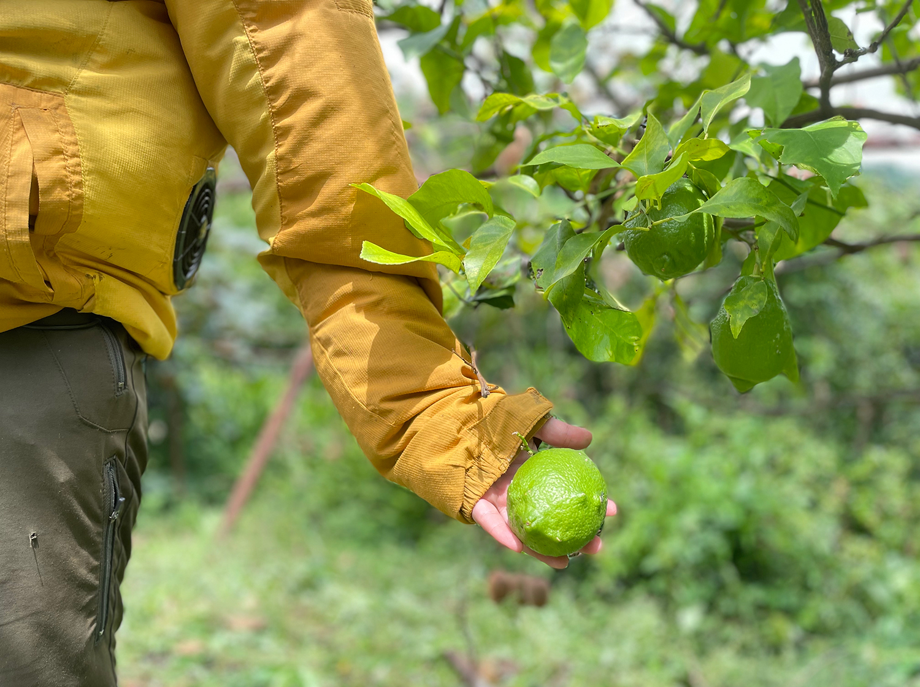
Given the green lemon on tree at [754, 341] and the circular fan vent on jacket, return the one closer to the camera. the green lemon on tree
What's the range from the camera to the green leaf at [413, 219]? roughly 75.1 centimetres
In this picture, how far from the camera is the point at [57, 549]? roughly 81.2 centimetres
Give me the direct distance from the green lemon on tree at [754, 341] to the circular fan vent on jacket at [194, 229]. roughly 46.5 centimetres
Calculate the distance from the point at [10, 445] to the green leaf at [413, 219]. roughly 34.2 centimetres
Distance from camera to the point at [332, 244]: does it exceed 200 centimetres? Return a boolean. false
